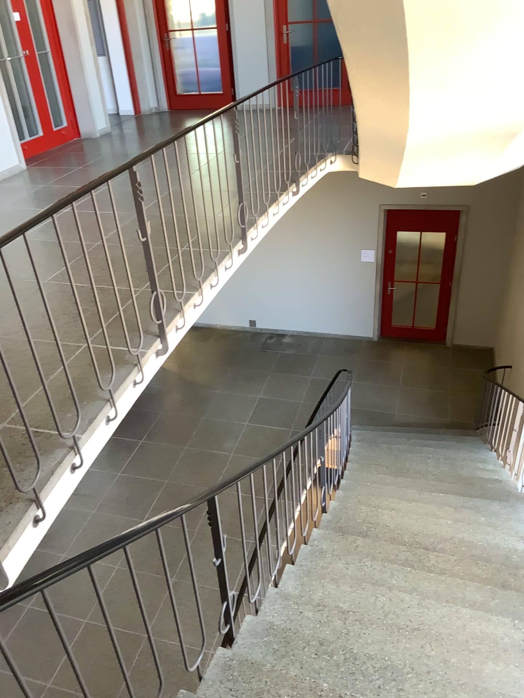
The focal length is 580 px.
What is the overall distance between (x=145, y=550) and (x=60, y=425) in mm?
875

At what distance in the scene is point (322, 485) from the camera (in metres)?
4.16

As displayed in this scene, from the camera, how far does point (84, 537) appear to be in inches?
89.2

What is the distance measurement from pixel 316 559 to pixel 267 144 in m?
3.11

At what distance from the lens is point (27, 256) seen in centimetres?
221

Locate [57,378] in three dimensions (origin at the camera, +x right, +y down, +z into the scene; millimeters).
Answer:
(-882, 163, 2516)

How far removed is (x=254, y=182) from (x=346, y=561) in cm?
282

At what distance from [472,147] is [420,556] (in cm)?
289

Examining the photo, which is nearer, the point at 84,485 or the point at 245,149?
the point at 84,485

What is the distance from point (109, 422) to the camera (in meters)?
2.67

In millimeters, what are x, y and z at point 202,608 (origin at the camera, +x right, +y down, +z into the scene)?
(-229, 1037, 2256)

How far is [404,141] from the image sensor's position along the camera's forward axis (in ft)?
13.6

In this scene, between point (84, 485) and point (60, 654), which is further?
point (84, 485)

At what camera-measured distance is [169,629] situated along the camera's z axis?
2.02m

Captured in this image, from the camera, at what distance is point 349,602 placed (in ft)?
10.0

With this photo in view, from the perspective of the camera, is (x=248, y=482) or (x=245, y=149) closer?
(x=248, y=482)

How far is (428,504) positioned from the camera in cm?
464

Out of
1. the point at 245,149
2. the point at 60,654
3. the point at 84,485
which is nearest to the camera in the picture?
the point at 60,654

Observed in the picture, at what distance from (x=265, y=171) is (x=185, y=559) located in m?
3.33

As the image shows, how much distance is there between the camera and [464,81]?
3.12 m

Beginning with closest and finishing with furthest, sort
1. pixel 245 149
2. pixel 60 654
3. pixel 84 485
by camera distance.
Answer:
pixel 60 654, pixel 84 485, pixel 245 149

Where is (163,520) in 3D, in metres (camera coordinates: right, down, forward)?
(-0.32, 0.59, 1.90)

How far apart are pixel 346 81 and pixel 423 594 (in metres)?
3.01
